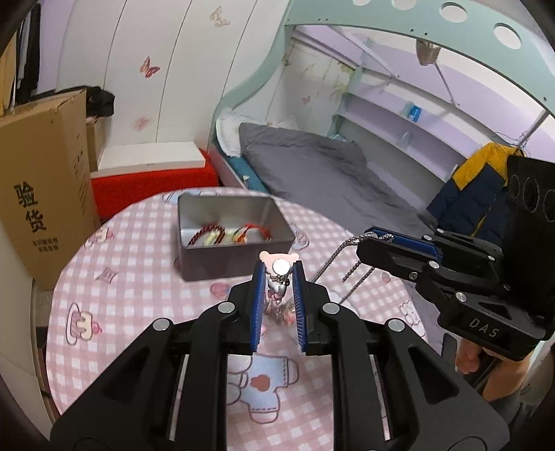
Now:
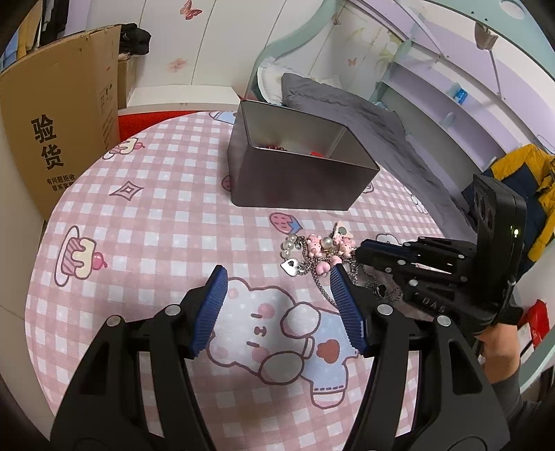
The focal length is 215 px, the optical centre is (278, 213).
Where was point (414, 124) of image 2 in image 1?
[373, 150]
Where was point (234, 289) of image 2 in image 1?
hidden
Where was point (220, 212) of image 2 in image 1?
[174, 288]
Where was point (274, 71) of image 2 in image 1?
[231, 121]
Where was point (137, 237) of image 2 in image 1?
[119, 310]
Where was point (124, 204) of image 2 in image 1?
[106, 286]
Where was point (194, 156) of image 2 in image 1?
[152, 242]
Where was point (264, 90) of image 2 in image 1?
[223, 142]
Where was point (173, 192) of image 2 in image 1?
[139, 275]
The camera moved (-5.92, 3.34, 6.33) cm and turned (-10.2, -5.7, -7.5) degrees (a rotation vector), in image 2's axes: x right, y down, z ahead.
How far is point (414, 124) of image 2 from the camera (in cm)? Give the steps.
Match in image 1: (373, 150)
Lens distortion: too large to triangulate
Depth by eye ≈ 138.4 cm
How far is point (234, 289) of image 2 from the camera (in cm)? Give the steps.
Match in image 1: hidden, so can't triangulate
Depth by eye ≈ 14.8 cm
